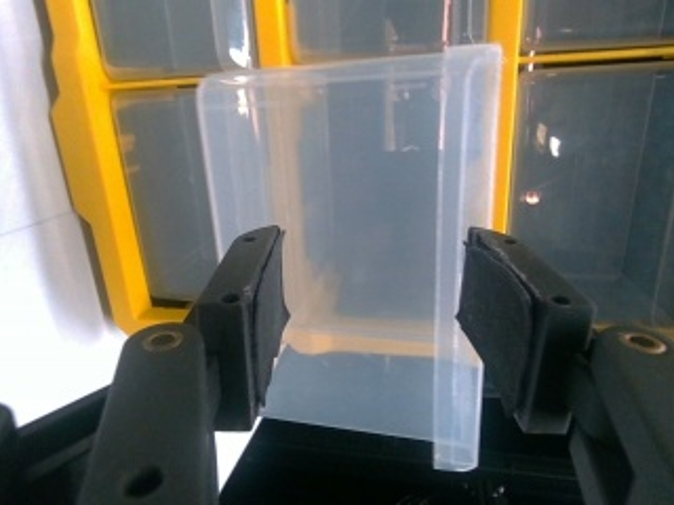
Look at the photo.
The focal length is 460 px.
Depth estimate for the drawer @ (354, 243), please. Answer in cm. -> 20.4
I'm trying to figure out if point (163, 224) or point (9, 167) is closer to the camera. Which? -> point (9, 167)
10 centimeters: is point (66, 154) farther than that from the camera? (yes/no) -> Yes.
